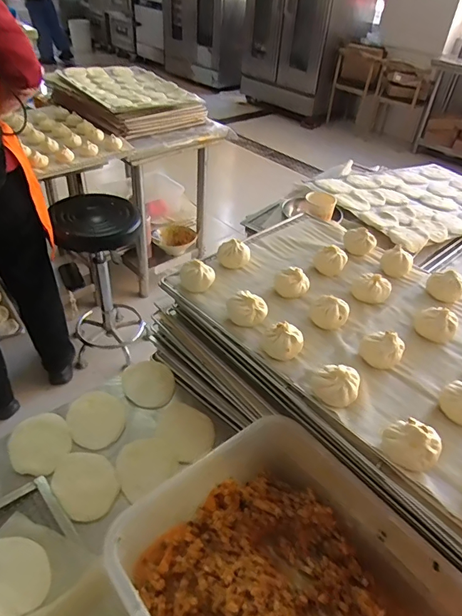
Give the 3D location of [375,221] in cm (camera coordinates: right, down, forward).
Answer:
(36.5, -21.7, 107.9)

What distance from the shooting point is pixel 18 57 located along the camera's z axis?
1042 millimetres

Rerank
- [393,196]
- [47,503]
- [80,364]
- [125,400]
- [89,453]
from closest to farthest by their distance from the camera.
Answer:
[47,503] < [89,453] < [125,400] < [393,196] < [80,364]

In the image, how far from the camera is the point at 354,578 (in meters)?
0.536

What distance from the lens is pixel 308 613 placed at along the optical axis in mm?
508

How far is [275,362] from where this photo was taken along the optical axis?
600mm

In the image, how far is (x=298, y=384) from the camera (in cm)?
57.0

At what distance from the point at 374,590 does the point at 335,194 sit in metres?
0.966

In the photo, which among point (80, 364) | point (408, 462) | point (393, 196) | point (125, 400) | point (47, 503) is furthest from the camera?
point (80, 364)

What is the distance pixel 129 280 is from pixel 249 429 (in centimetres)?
163.6

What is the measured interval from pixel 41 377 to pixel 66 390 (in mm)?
112

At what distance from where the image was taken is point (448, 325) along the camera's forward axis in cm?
63.8

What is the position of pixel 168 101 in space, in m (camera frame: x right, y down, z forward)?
(-0.244, -0.800, 1.660)

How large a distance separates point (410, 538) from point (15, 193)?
45.95 inches

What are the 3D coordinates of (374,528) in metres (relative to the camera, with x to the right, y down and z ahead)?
(0.168, 0.259, 0.502)

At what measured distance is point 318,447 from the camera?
0.538m

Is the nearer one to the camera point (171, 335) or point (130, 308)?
point (171, 335)

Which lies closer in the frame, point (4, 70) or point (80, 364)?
point (4, 70)

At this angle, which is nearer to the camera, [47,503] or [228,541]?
[228,541]

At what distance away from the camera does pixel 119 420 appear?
26.93 inches

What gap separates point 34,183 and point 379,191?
97.5cm

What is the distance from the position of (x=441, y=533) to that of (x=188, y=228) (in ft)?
6.344

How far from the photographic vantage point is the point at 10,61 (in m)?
1.033
